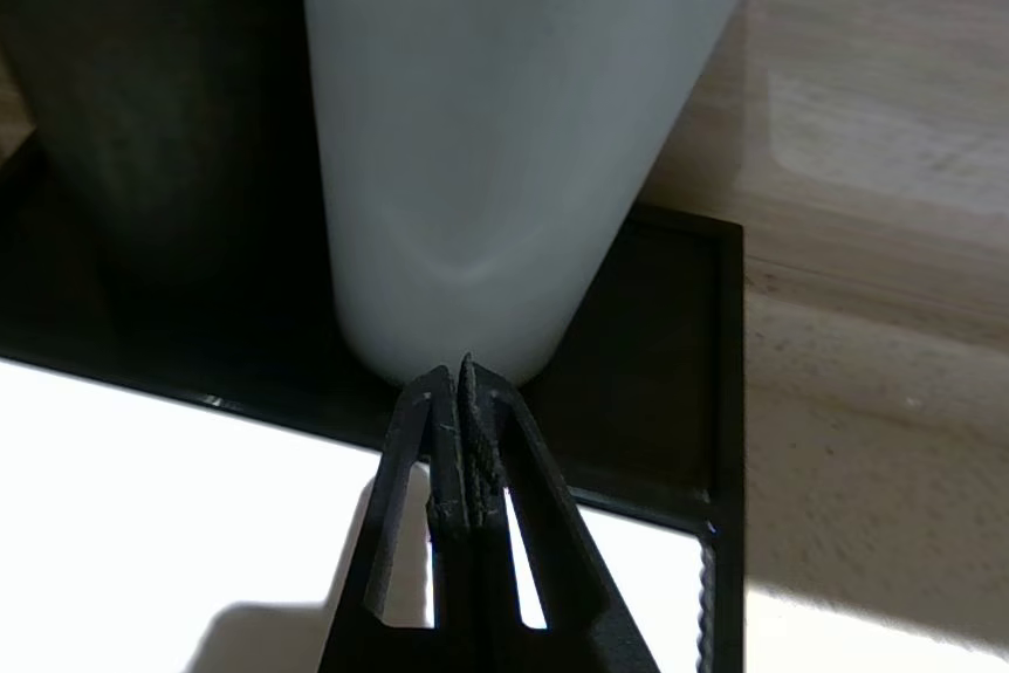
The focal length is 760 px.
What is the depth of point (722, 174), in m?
0.226
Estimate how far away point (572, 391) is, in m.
0.193
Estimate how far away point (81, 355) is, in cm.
18.3
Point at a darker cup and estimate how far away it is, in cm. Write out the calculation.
Location: (148, 141)
Opposite edges: (41, 143), (302, 143)
Span in the image = 302 - 41 = 261 px
Physical span: about 5.5 cm
Distance = focal length * physical span / span in the image = 760 * 5.5 / 261 = 16.0 cm
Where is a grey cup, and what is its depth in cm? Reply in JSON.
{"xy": [462, 178], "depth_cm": 13.2}
